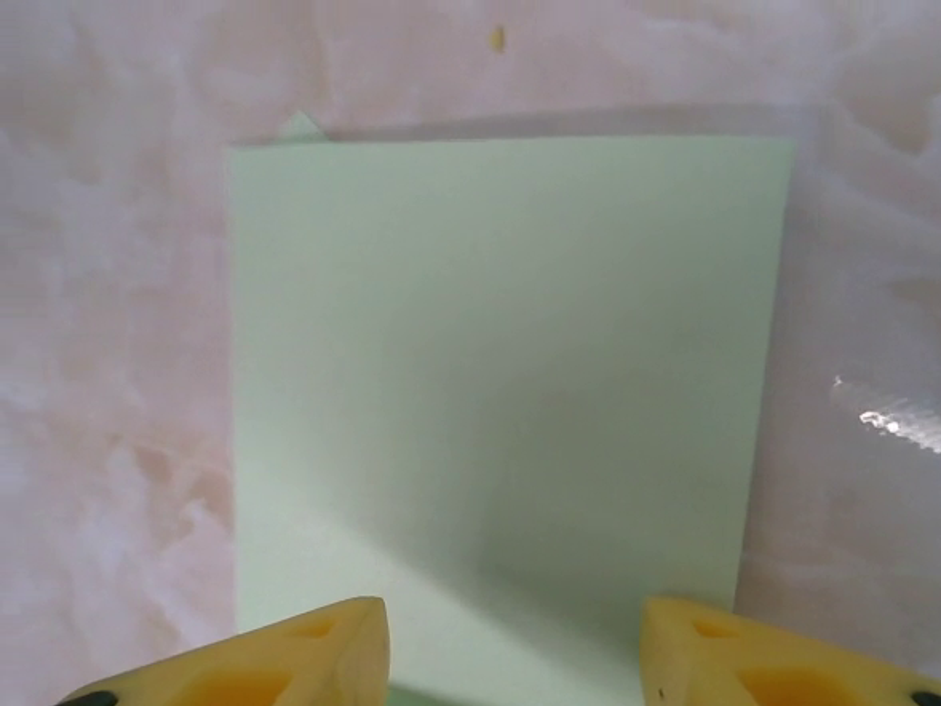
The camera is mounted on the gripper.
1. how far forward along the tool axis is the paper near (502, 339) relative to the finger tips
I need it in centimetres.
~2.6 cm
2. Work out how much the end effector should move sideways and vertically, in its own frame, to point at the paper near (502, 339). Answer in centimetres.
left: 0.2 cm, then up: 3.6 cm
